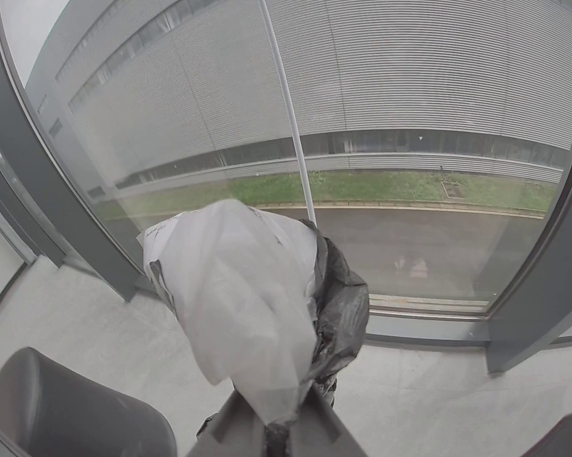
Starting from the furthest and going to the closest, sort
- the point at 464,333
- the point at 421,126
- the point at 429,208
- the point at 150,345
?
the point at 150,345
the point at 464,333
the point at 429,208
the point at 421,126

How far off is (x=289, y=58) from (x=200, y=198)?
1.186 feet

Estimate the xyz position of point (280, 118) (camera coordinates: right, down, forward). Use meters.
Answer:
(-0.007, -0.180, 0.335)

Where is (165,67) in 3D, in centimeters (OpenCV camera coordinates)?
(-21.1, -29.8, 30.7)

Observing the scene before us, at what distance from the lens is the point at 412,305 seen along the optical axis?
1.769 feet

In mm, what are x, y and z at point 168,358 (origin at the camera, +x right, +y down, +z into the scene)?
(-421, 462, 620)

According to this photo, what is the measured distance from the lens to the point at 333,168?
36.8 centimetres

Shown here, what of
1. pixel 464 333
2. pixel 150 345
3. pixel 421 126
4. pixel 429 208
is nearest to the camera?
pixel 421 126

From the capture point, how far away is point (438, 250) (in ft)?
1.326

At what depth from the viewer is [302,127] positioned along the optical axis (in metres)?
0.336

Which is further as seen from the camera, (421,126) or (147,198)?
(147,198)

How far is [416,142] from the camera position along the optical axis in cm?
29.5

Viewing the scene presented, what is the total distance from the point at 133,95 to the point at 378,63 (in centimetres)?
46.1

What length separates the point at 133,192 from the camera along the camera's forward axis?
0.565 metres

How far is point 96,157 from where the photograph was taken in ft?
1.667

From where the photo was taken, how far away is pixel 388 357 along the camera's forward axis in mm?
506

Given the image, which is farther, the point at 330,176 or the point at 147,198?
the point at 147,198

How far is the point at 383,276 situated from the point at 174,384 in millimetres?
727

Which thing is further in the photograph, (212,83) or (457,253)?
(457,253)

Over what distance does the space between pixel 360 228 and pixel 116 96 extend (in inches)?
24.27

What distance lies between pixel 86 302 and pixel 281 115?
1481 millimetres

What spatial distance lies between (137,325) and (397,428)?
102.1cm

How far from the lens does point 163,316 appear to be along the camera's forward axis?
775 mm
